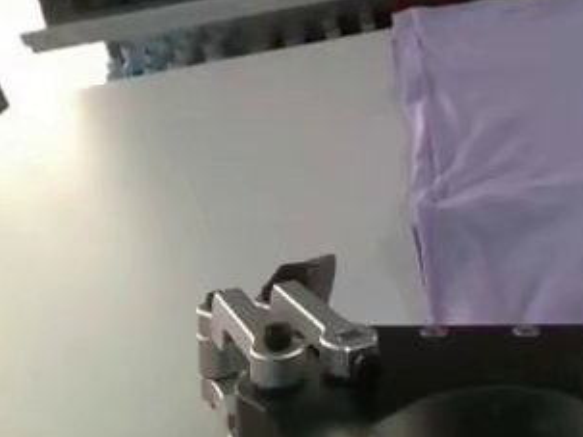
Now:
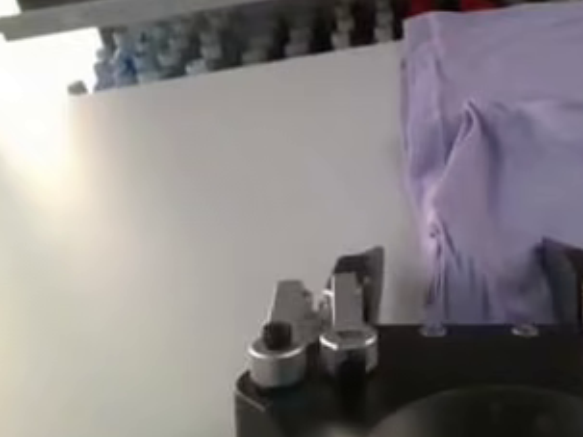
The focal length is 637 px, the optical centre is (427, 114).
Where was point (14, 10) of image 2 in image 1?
[41, 26]
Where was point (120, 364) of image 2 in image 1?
[214, 216]
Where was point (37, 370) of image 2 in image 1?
[159, 223]
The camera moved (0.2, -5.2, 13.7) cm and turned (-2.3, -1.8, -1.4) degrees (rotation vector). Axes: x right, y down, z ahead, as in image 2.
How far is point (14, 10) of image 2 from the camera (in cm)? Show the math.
Same point in image 1: (41, 26)
Lens distortion: small
With the camera's turn undone = (41, 26) rotated by (2.3, 1.8, 1.4) degrees = (68, -7)
Shift in x = 68 - 14 = 54 px
Pixels from centre = 68 - 427 = -359 px
Depth = (focal length * move right - pixels from centre * move ahead) / shift = (637 * 0.2 - (-359) * 13.7) / 54 = (127.4 - (-4918.3)) / 54 = 5045.7 / 54 = 93.4 cm
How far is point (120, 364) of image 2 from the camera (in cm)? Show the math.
Same point in image 1: (214, 216)
Lens distortion: small
With the camera's turn undone = (214, 216) rotated by (2.3, 1.8, 1.4) degrees = (235, 184)
Shift in y = 184 - 364 = -180 px
Pixels from centre = 184 - 114 = 70 px
Depth = (focal length * move down - pixels from centre * move ahead) / shift = (637 * (-5.2) - 70 * 13.7) / (-180) = (-3312.4 - 959) / (-180) = -4271.4 / (-180) = 23.7 cm
